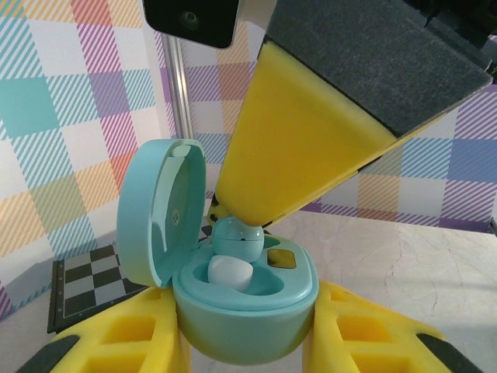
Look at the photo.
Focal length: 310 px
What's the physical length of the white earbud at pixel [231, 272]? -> About 1.3 cm.
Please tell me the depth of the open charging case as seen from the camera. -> About 7.5 cm.
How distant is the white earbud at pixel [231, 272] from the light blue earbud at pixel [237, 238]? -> About 1.1 cm.
